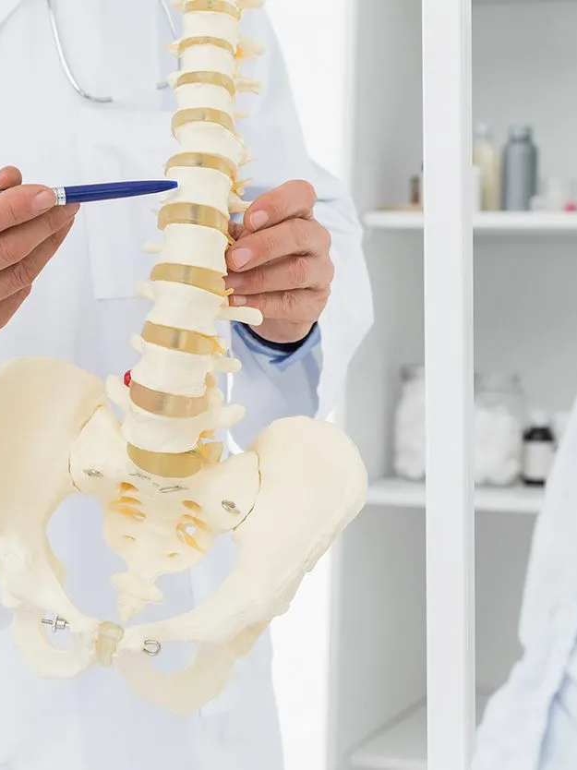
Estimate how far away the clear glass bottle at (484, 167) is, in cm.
155.9
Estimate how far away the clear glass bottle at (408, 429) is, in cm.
152.2
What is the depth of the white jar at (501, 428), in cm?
150.1
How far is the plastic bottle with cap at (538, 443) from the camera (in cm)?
152.0
